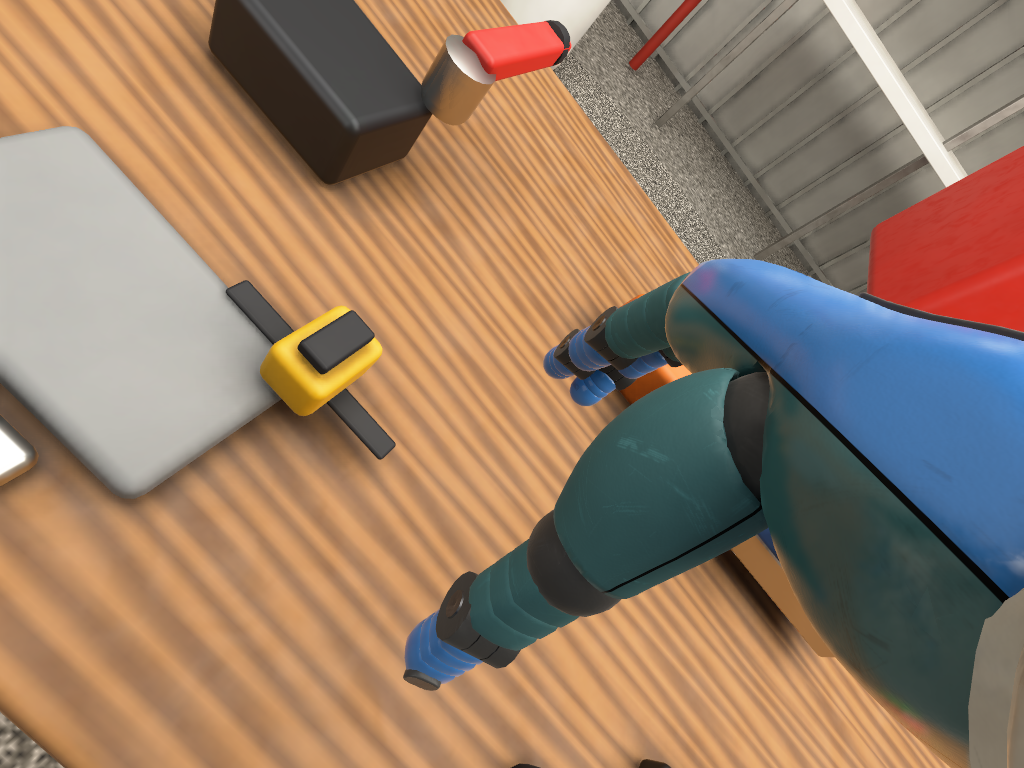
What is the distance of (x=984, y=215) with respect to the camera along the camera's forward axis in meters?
1.015

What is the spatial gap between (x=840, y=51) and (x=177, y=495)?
351.6 centimetres

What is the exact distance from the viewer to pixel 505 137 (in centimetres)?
51.3

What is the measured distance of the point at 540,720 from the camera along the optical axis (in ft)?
0.998

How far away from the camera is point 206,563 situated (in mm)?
236

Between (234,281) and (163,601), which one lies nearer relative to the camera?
(163,601)

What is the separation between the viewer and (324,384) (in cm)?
24.3

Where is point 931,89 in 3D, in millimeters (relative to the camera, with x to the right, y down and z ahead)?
(2096, -1472, 2548)

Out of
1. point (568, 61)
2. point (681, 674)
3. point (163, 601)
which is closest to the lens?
point (163, 601)

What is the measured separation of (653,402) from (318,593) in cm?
23.4

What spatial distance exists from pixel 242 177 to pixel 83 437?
18.9 cm

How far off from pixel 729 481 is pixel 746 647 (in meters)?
0.452

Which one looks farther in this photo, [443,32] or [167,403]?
[443,32]

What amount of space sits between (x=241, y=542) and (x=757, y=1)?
3.528 metres

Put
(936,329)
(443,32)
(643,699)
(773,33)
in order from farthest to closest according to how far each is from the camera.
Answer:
(773,33)
(443,32)
(643,699)
(936,329)

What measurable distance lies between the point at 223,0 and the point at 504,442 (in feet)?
1.074

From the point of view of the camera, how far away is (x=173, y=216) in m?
0.287

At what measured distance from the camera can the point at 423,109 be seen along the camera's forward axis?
362mm

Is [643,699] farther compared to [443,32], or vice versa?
[443,32]

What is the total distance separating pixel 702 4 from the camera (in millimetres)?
2795

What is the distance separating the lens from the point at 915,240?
113.3cm

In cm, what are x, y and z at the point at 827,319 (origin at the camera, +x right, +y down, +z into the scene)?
(4.8, -1.0, 7.8)

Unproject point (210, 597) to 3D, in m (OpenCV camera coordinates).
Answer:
(-0.137, 0.097, 0.233)
